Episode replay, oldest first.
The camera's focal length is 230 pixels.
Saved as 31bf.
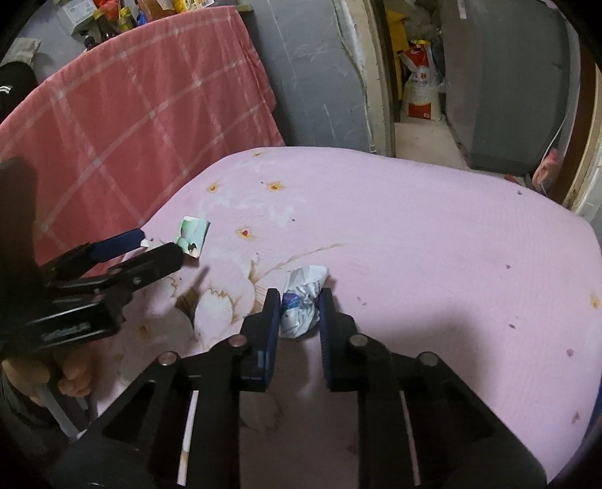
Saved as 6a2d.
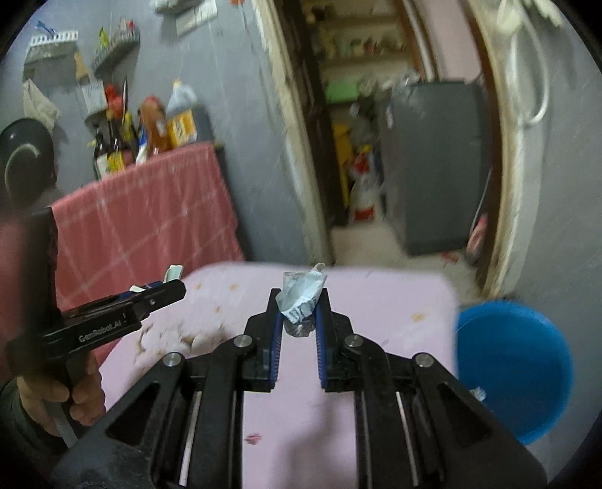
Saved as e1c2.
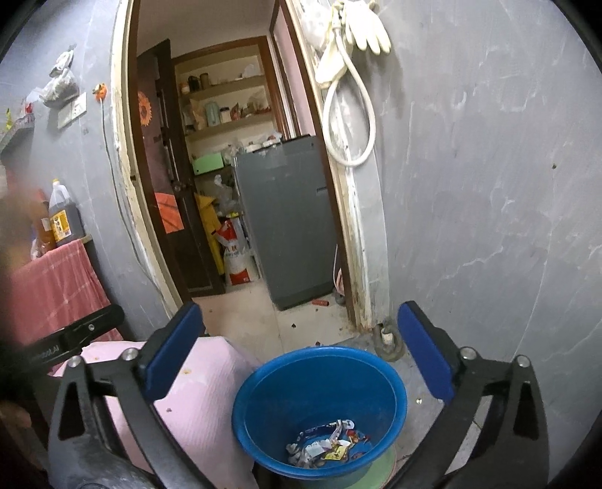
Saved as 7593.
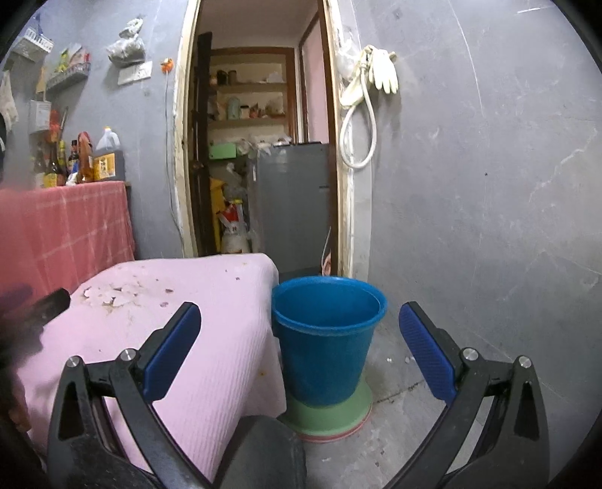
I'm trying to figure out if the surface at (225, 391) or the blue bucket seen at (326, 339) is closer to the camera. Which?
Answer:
surface at (225, 391)
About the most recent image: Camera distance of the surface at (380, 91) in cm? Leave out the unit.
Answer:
79.6
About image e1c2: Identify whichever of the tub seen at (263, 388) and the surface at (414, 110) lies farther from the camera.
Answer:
surface at (414, 110)
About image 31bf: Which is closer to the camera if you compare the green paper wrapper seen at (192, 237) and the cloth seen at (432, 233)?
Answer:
cloth
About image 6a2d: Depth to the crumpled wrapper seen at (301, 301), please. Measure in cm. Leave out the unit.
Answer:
10.1
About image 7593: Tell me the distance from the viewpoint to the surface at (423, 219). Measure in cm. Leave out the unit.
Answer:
70.7
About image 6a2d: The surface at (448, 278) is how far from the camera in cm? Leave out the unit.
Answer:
89.0
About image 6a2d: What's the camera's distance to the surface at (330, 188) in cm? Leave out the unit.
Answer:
148.3
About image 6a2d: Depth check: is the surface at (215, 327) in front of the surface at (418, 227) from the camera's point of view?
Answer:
Yes.
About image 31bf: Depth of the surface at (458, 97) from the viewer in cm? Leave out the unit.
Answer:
71.2
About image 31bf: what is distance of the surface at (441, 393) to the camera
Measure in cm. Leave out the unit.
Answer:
4.7
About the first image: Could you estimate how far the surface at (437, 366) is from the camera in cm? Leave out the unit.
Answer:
5.8
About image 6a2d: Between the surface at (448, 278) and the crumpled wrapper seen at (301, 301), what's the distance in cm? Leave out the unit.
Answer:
106.8
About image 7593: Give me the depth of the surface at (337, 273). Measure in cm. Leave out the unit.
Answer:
115.3
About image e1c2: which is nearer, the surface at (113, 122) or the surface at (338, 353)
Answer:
surface at (338, 353)
